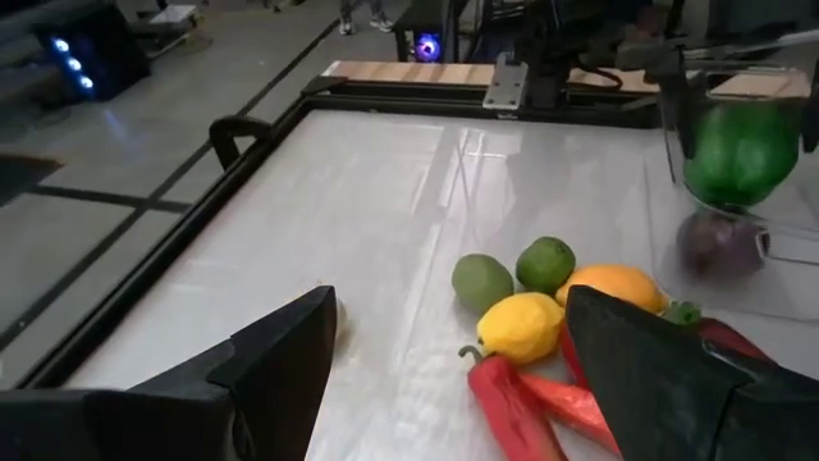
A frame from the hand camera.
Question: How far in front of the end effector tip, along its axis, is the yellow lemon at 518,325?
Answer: Roughly 16.3 cm ahead of the tips.

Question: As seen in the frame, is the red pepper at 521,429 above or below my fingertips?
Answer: In the frame, the red pepper at 521,429 is below the fingertips.

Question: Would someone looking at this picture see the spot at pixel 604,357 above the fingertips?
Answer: No.

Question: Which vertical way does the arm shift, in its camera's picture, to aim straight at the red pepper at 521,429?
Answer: Down, toward the red pepper at 521,429.

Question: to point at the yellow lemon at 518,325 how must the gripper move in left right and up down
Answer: Go 6.5 cm right and 10.9 cm down.

